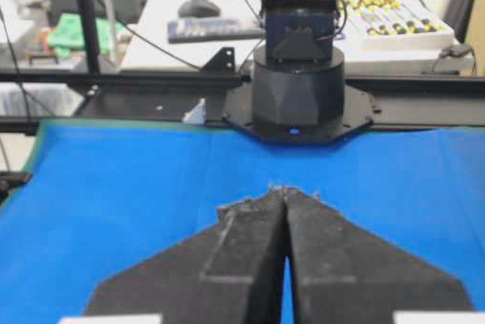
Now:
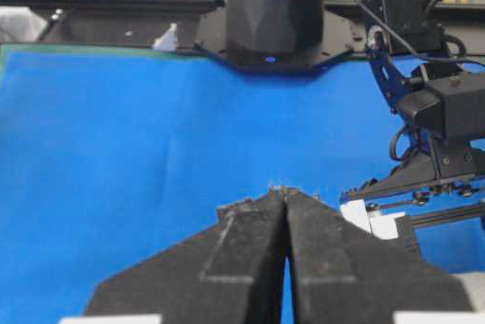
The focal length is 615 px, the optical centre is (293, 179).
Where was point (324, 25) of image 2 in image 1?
[345, 98]
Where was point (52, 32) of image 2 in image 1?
[88, 107]
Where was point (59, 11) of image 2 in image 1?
[95, 87]
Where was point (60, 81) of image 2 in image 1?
[95, 152]
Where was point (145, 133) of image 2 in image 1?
[174, 201]
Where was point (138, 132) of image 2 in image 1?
[168, 200]
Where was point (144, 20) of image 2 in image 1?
[174, 95]
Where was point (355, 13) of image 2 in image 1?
[374, 87]
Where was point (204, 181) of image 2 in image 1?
hidden
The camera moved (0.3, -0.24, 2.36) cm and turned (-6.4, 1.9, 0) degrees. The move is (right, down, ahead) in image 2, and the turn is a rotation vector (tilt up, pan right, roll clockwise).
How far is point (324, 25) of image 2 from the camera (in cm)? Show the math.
Match in image 1: (345, 98)
Lens distortion: small
Without the rotation = (345, 98) rotated by (6.4, -1.9, 0) degrees = (325, 27)
Shift in y = 27 - 25 = 2 px, too small to triangulate
Depth ≈ 82.7 cm
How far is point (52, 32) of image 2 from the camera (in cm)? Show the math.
Match in image 1: (88, 107)
Lens distortion: small
Without the rotation = (88, 107) rotated by (6.4, -1.9, 0) degrees = (61, 35)
Shift in x = 61 - 52 = 9 px, too small to triangulate
Depth ≈ 81.6 cm
